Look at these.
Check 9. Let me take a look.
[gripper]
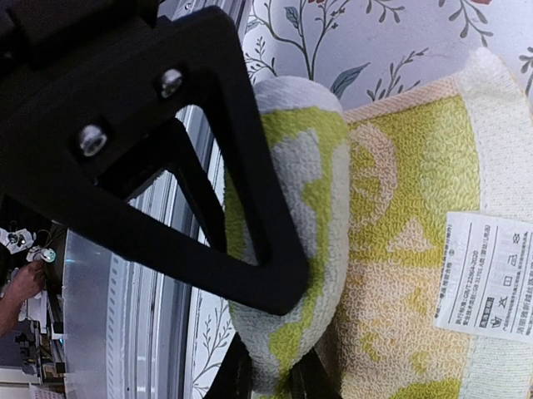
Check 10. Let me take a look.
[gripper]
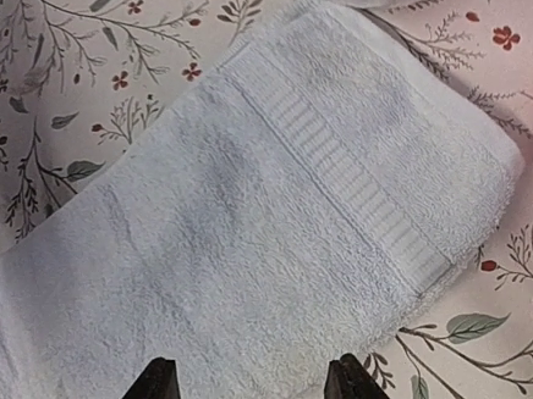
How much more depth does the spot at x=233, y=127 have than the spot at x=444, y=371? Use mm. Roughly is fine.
34 millimetres.
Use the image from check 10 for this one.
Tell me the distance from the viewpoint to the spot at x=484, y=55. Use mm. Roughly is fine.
205 millimetres.
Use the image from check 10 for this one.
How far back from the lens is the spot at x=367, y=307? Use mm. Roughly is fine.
186 millimetres.
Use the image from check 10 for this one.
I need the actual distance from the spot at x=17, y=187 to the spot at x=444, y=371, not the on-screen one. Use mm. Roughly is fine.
299 millimetres.
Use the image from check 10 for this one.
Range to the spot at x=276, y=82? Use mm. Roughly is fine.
220 millimetres.
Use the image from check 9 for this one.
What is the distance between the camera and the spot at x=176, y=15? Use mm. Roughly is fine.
311 millimetres.
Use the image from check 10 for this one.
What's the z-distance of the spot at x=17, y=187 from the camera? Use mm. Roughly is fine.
270 millimetres.
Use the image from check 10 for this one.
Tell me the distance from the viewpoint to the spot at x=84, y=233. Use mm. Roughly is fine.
234 millimetres.
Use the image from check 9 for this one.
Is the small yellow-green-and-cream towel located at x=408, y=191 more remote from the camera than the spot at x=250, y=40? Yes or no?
No.
